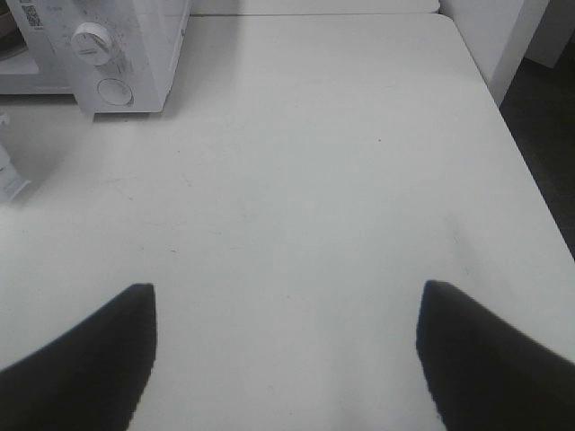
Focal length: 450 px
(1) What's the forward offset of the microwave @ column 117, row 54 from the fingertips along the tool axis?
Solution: 379 millimetres
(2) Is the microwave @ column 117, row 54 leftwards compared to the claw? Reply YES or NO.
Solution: YES
